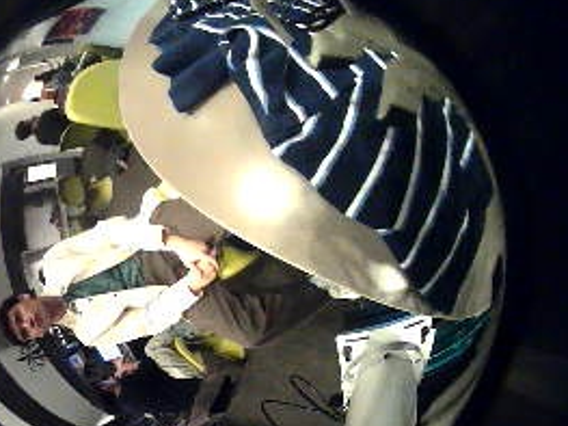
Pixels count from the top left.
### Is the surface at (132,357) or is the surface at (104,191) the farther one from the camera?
The surface at (104,191).

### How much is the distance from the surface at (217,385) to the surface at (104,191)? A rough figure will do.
282 cm.

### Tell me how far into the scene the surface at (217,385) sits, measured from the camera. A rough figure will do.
58 cm.

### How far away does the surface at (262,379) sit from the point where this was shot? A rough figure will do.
87 cm.

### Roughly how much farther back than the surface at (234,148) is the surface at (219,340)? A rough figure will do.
85 cm.

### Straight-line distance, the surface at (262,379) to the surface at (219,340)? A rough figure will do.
50 cm.

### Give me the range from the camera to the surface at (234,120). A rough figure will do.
13 cm.

